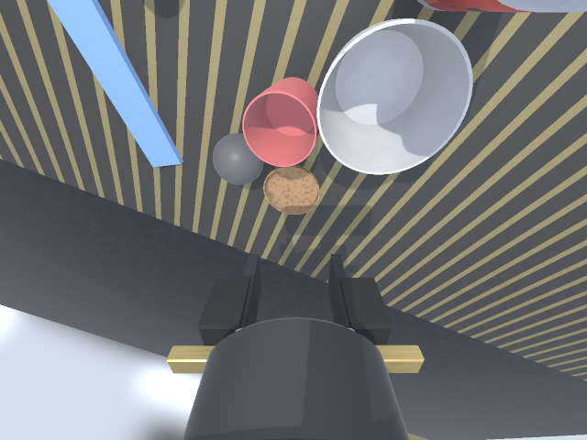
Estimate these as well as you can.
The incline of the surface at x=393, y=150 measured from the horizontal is 87 degrees.
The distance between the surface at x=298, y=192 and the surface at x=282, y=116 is 7.5 cm.
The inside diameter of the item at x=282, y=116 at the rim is 4.6 cm.
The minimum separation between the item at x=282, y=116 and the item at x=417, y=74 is 0.4 cm.
